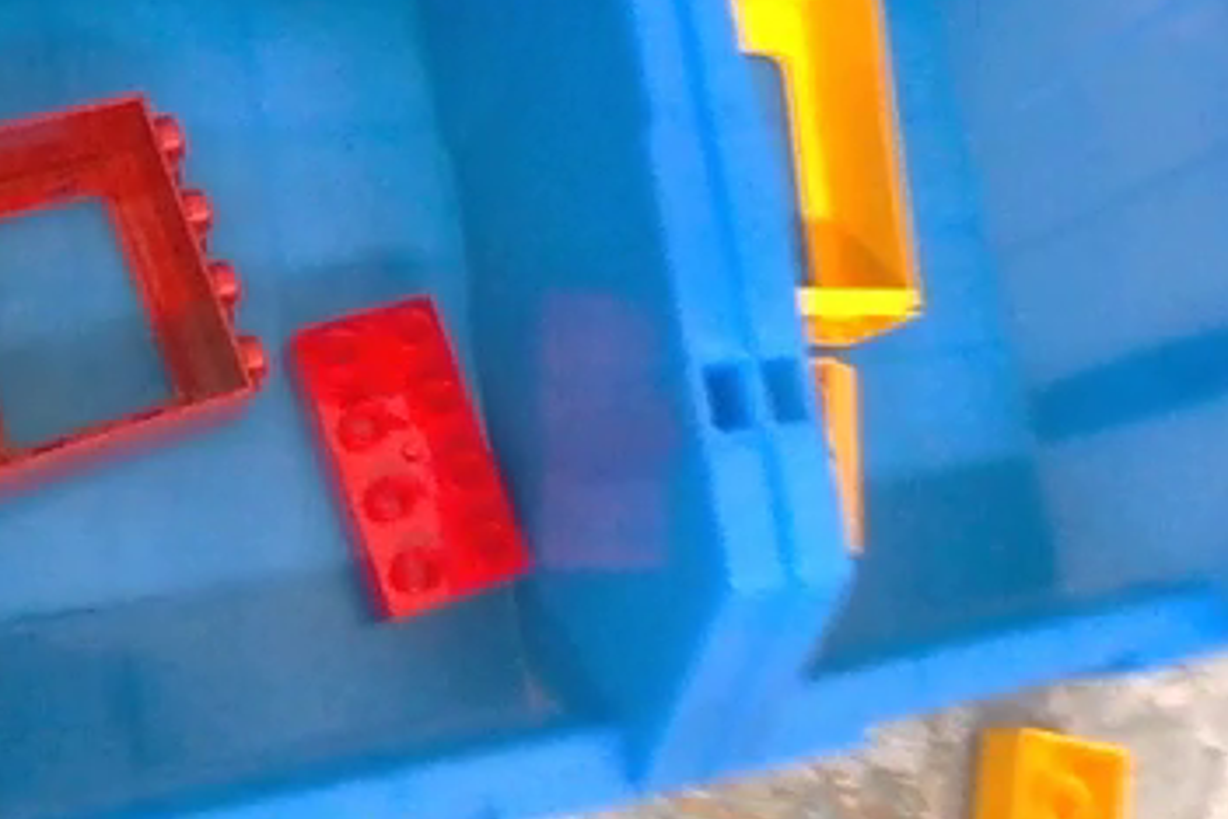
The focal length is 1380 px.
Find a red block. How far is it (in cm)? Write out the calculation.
Pixel: (383, 393)
Edge pixels: (354, 318), (461, 595)
Size in pixels = sqrt((461 - 354)**2 + (595 - 318)**2) = 297 px
Actual size ~ 6.3 cm
Depth = focal length * actual size / size in pixels = 1380 * 6.3 / 297 = 29.3 cm
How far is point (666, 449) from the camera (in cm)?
23.1
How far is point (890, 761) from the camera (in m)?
0.346
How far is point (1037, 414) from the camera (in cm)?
37.6
